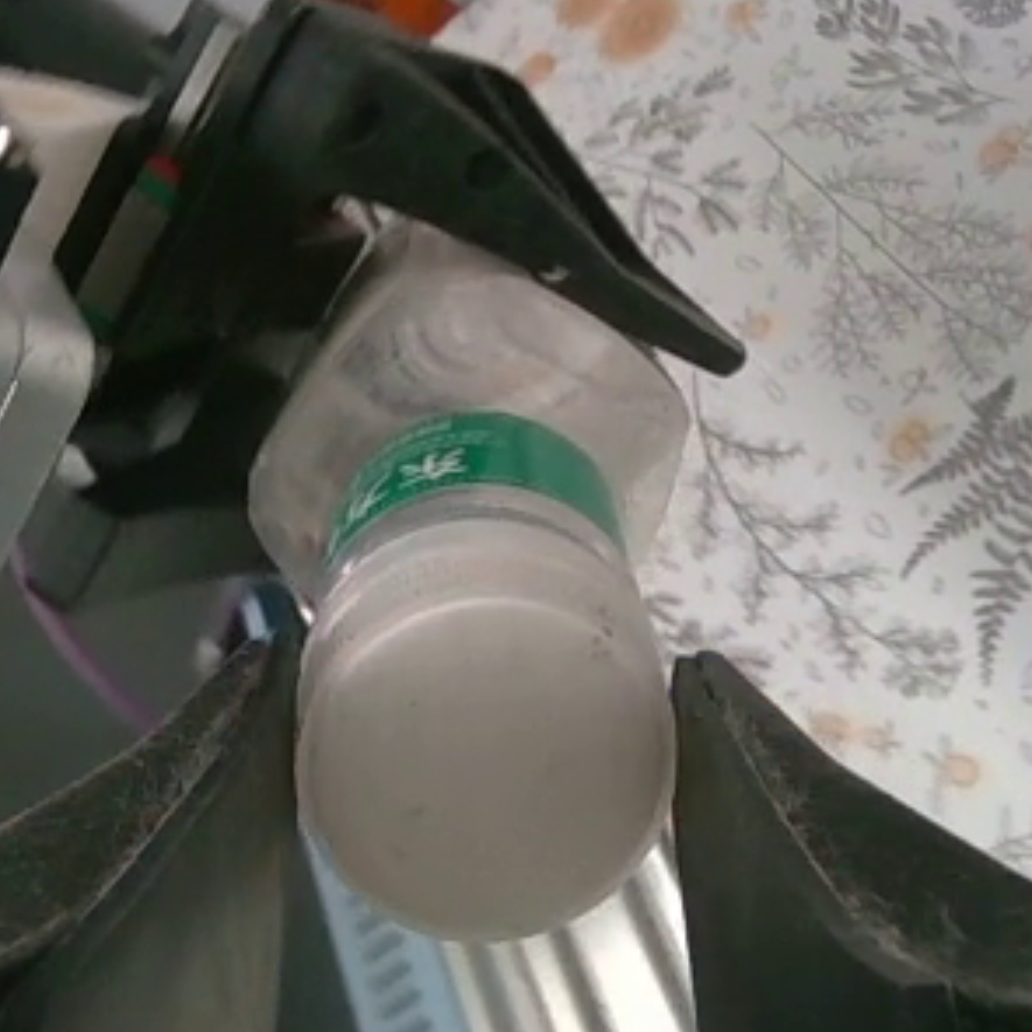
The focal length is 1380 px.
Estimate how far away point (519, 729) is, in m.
0.136
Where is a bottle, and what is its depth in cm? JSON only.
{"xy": [467, 467], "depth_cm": 16.5}
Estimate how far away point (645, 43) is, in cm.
59.2
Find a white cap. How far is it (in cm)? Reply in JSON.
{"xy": [481, 690], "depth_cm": 13.5}
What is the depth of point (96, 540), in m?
0.217
